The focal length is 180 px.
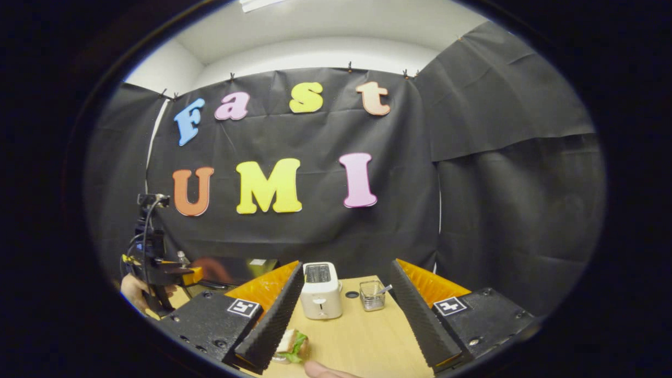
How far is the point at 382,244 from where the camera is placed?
2.908 ft

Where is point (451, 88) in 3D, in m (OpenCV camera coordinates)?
(0.613, -0.628, 0.640)

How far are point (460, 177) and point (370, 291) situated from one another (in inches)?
28.35

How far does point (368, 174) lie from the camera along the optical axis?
905 millimetres

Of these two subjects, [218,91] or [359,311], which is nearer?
[359,311]

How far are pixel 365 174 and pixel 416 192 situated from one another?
30.9cm

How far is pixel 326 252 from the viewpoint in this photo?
868 mm

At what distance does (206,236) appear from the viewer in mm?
742

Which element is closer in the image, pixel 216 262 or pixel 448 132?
pixel 216 262

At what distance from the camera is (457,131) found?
68.9 cm

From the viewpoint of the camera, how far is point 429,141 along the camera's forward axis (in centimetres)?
91.8

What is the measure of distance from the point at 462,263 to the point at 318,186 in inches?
35.17

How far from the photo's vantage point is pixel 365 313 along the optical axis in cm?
44.6

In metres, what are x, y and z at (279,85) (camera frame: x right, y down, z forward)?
(-0.370, -0.767, 0.913)

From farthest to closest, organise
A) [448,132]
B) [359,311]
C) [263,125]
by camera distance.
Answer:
[263,125] > [448,132] > [359,311]

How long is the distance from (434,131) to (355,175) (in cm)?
56.3

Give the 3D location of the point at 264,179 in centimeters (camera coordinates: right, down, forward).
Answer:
(-37.7, -5.6, 87.5)

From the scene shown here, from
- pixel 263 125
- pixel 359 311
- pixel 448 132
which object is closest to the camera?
pixel 359 311

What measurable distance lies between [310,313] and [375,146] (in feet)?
2.977

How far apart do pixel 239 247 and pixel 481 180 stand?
4.135 feet

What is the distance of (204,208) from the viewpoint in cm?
76.8

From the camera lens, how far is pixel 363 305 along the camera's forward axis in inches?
18.60

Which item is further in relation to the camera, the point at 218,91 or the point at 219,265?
the point at 218,91
